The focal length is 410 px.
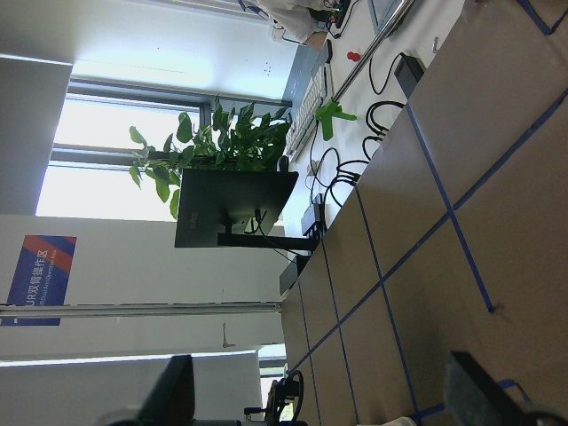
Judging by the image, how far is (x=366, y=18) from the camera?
1070 mm

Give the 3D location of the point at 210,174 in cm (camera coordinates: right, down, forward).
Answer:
(-19.5, -10.1, 107.4)

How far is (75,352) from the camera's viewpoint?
2309 millimetres

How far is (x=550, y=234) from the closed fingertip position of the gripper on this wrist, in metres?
0.41

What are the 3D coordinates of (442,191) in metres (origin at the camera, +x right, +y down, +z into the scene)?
(0.242, -0.034, 0.639)

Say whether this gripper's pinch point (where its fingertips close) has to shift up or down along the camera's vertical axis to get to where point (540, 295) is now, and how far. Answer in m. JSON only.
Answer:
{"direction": "down", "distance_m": 0.036}

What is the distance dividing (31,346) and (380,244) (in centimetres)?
225.3

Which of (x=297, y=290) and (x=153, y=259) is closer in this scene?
(x=297, y=290)

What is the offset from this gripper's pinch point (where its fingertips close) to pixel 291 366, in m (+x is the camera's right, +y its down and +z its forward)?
(0.007, 0.438, 1.177)

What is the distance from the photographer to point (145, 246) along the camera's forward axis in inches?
108.43

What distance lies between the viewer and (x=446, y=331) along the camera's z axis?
613 mm

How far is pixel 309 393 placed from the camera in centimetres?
117.1

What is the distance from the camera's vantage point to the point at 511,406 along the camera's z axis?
0.362ft

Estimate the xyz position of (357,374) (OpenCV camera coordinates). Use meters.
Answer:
(0.154, 0.349, 0.889)

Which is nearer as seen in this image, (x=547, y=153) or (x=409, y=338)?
(x=547, y=153)

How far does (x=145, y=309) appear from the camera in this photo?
4.422 feet

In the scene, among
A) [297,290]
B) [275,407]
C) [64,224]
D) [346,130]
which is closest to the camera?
[275,407]

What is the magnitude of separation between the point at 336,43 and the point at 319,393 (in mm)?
1018

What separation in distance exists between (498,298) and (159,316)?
1117mm

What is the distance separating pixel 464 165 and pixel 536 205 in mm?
137

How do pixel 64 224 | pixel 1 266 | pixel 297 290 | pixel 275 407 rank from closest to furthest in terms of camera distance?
pixel 275 407 → pixel 297 290 → pixel 1 266 → pixel 64 224

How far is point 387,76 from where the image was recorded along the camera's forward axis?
3.123 feet

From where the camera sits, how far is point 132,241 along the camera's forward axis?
2748 mm

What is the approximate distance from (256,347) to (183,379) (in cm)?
260.8

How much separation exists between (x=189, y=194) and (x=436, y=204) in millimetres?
706

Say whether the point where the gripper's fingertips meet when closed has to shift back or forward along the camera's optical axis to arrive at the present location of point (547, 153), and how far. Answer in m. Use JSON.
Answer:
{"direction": "forward", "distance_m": 0.303}

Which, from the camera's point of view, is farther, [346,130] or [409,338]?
[346,130]
